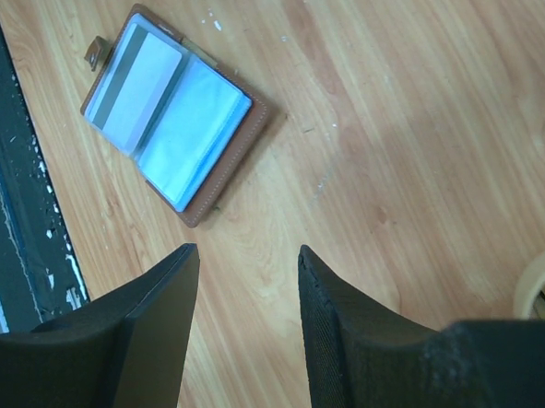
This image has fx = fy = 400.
camera-to-point at (368, 162) distance:
9.6 inches
depth of the point at (61, 52):
13.7 inches
the point at (407, 276) camera range:
9.4 inches
the point at (301, 188) depth from viewpoint:
10.4 inches
closer to viewer the point at (394, 378) vs the point at (415, 133):
The point at (394, 378)
